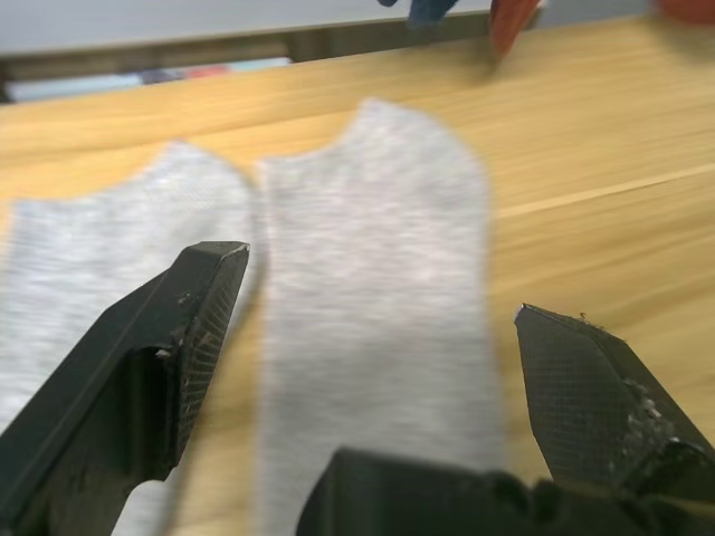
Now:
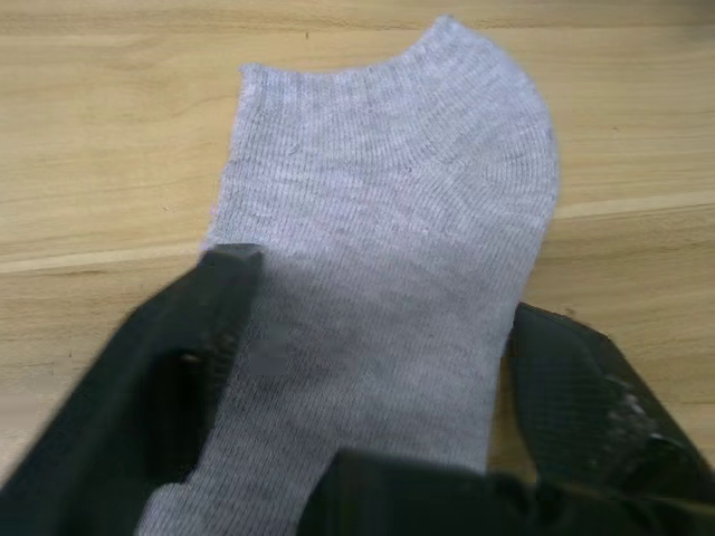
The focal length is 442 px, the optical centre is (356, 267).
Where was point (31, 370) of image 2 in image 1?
out of view
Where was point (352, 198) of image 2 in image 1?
moved
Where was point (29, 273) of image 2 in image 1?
out of view
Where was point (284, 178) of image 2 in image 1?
moved
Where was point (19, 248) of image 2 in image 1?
out of view
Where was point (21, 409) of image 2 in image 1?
out of view
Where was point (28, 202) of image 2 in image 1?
out of view
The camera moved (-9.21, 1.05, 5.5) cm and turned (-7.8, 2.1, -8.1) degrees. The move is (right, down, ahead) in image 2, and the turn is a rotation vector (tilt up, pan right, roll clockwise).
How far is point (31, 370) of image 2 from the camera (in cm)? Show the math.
Match in image 1: out of view, so can't triangulate
Depth by eye: about 10.2 cm
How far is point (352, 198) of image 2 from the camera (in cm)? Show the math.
Match in image 1: it moved, so can't triangulate
Depth by eye: about 10.6 cm
